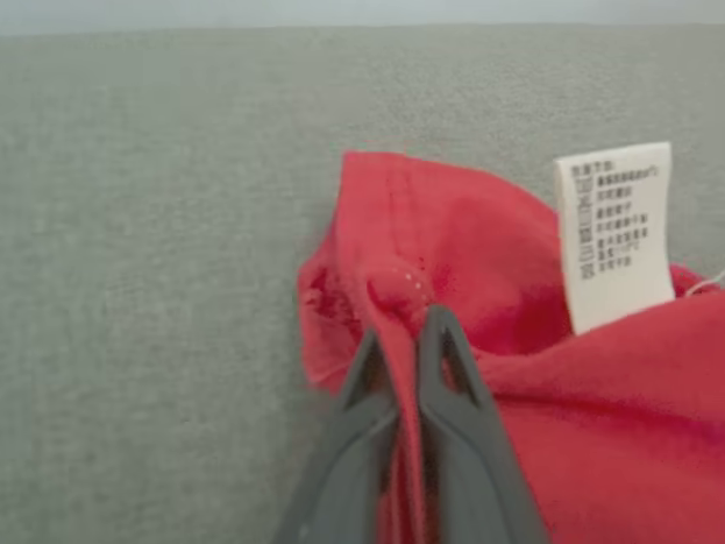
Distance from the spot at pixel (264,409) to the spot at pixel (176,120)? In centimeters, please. Around 11.9 cm, point to point.
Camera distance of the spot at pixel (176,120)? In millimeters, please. Roughly 204 mm.
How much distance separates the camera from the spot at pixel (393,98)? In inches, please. 9.2 in.
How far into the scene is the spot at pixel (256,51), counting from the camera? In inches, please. It's 9.9 in away.
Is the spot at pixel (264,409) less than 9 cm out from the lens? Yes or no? no
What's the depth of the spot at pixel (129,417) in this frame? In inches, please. It's about 5.0 in away.
